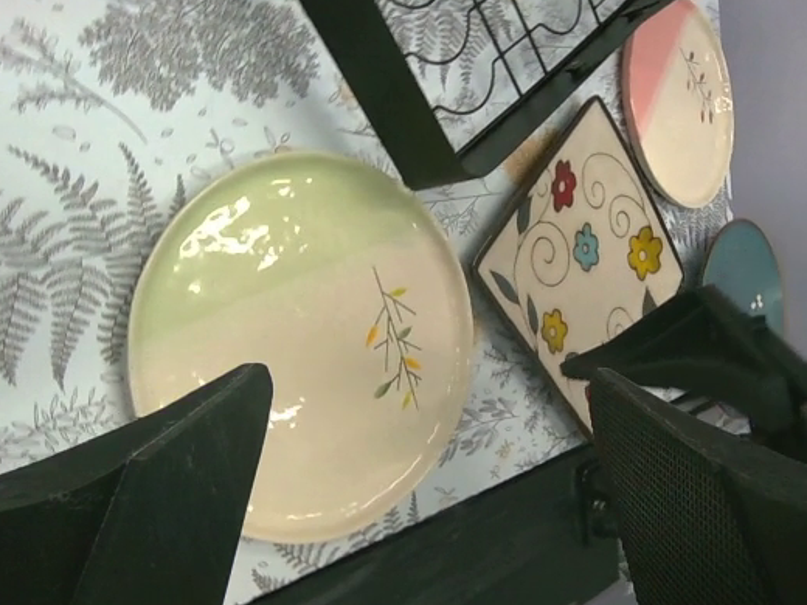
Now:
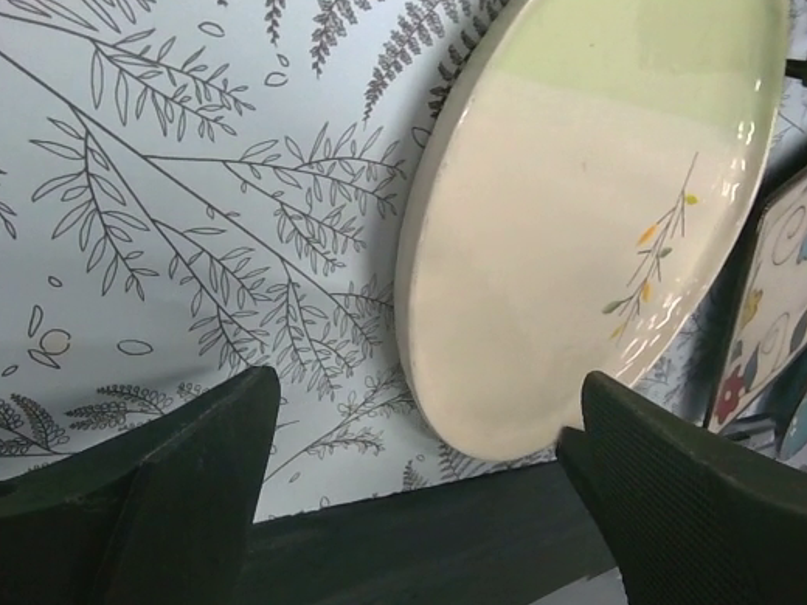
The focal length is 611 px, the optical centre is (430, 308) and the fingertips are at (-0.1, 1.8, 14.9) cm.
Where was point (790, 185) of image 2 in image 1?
[496, 236]
